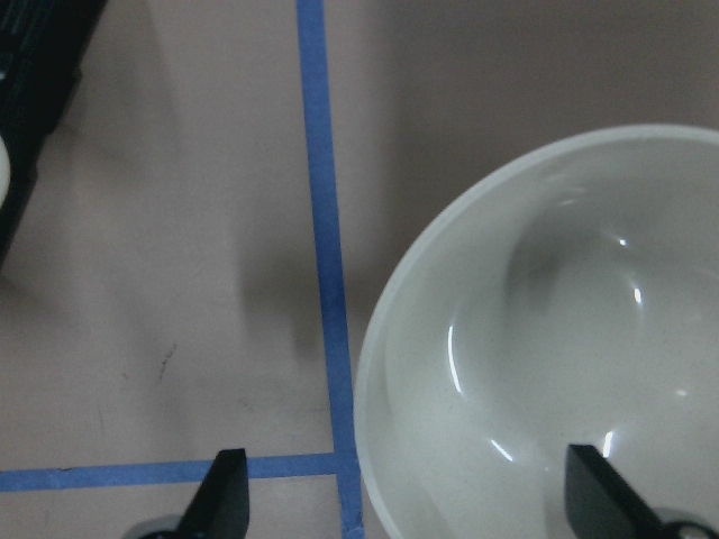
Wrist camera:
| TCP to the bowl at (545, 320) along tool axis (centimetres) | 4.9 |
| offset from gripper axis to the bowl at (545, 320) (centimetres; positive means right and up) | [+5.9, +3.3] |
